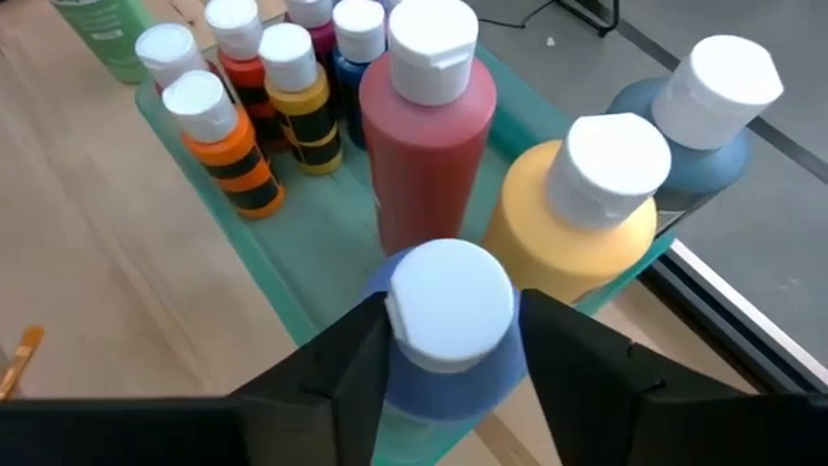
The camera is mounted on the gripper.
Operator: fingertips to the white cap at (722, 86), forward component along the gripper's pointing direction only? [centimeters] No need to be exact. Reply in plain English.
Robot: Ignoring sideways offset, the white cap at (722, 86) is ahead of the fingertips along the gripper's axis by 3 cm.
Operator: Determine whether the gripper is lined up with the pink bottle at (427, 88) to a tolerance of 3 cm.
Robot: No
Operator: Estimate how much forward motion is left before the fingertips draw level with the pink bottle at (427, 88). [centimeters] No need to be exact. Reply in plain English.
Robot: Only counting the approach direction, the pink bottle at (427, 88) is forward of the fingertip plane by 4 cm.
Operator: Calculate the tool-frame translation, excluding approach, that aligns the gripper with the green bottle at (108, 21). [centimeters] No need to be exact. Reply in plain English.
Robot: The sideways and vertical offset from the gripper's axis to the green bottle at (108, 21) is 22 cm left and 9 cm up.
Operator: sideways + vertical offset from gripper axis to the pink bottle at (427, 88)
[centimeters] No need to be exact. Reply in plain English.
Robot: The alignment correction needed for the pink bottle at (427, 88) in the gripper's frame is 1 cm left and 5 cm up.
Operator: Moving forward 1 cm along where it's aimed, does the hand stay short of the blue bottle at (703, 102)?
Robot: Yes
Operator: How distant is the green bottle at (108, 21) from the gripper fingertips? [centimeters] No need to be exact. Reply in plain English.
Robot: Measured at the fingertips, my distance to the green bottle at (108, 21) is 31 cm.
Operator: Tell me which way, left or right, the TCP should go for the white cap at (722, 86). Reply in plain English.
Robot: To reach the white cap at (722, 86), the hand has to go right.
